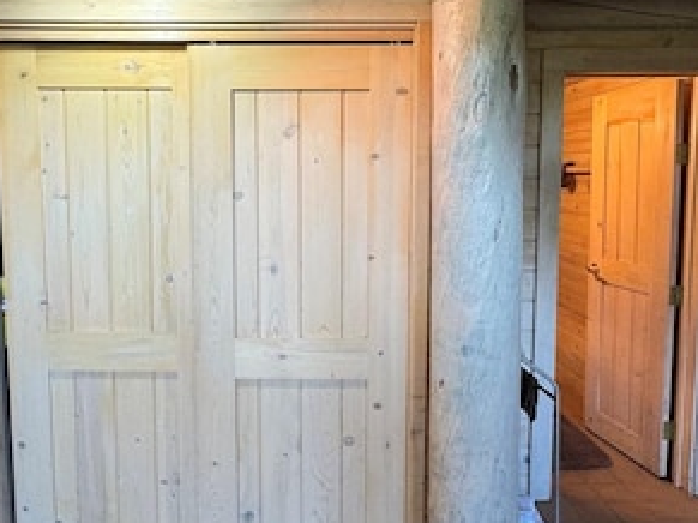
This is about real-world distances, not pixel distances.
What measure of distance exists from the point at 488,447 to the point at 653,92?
2365 mm

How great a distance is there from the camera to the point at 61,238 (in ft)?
6.98

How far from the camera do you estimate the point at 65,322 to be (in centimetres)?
217

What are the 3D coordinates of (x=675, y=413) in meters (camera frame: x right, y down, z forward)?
(1.65, 0.77, 3.36)

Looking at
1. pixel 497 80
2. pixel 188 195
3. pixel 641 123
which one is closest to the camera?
pixel 497 80

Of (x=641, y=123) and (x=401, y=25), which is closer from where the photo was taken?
(x=401, y=25)

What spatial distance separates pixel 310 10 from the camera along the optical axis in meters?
1.99

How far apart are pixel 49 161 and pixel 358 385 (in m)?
1.31

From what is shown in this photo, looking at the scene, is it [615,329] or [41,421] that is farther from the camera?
[615,329]

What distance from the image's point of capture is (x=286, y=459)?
223 centimetres

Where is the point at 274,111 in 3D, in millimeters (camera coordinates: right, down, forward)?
(-254, -501, 2068)

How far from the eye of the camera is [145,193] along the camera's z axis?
83.7 inches

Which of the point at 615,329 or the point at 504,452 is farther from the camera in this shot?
the point at 615,329

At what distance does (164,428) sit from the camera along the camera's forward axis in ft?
7.33

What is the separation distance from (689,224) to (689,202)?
11 centimetres

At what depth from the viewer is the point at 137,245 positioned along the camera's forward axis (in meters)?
2.15

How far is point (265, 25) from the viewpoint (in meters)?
1.99

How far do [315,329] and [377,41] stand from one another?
0.98m

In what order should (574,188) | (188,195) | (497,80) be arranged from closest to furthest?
(497,80)
(188,195)
(574,188)

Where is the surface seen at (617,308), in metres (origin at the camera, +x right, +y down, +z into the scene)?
(1.52, 0.26, 3.72)

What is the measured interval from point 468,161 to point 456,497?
1.00 m

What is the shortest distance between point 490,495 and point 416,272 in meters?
0.71

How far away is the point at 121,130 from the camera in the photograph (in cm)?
209
